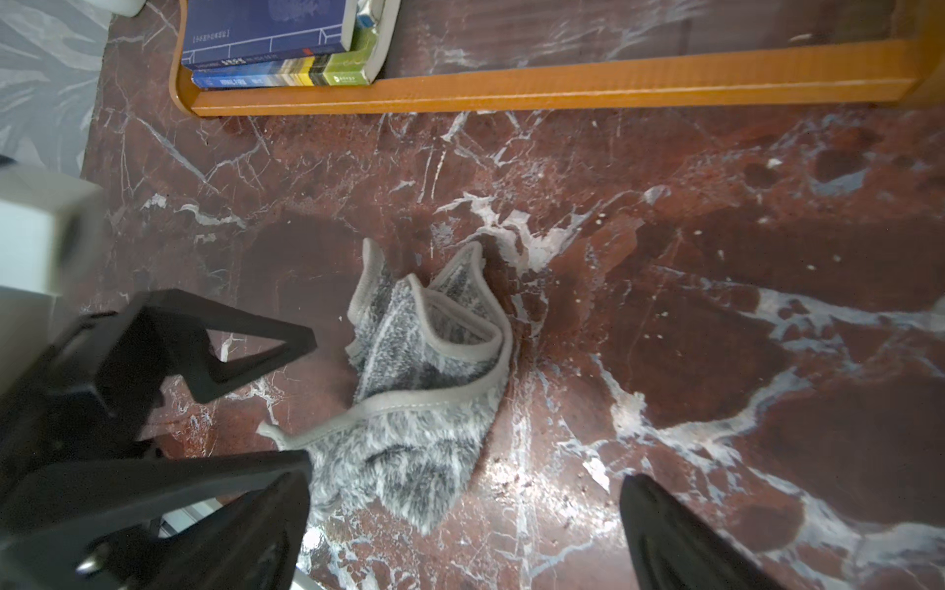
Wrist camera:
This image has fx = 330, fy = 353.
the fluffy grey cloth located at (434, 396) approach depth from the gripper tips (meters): 0.056
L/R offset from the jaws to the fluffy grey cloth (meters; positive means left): 0.014
